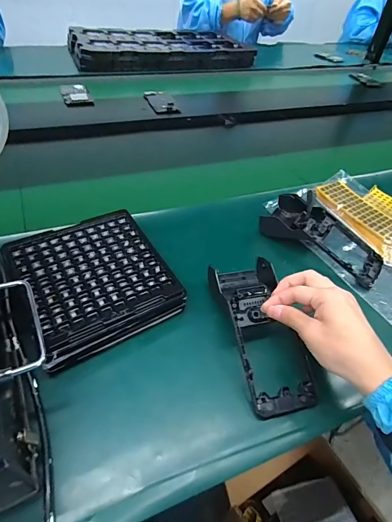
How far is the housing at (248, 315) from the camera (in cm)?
38.5
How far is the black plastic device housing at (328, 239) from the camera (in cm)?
49.8
